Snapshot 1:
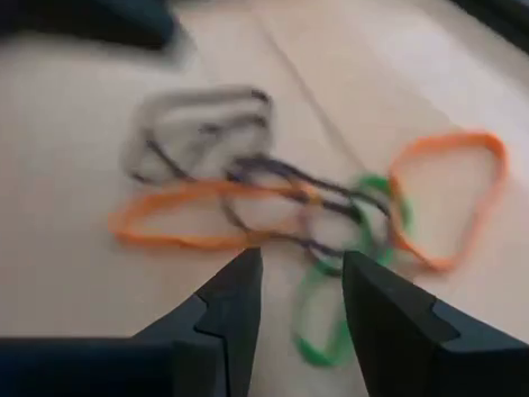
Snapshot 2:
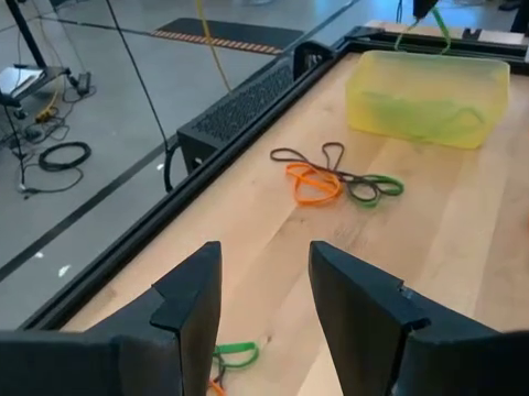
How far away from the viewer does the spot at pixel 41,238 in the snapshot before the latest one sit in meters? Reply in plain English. 0.151 m from the camera.
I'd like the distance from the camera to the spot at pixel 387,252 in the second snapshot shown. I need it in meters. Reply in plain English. About 0.363 m.
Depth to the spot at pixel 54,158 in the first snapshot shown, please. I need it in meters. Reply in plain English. 0.180 m.
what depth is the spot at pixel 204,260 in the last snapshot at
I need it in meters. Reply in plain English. I'd estimate 0.089 m.
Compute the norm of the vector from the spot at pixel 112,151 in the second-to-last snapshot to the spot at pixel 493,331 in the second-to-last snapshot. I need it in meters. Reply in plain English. About 0.168 m, straight-line.
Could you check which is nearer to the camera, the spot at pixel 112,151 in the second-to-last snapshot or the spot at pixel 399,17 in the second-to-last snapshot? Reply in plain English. I'd say the spot at pixel 112,151 in the second-to-last snapshot.
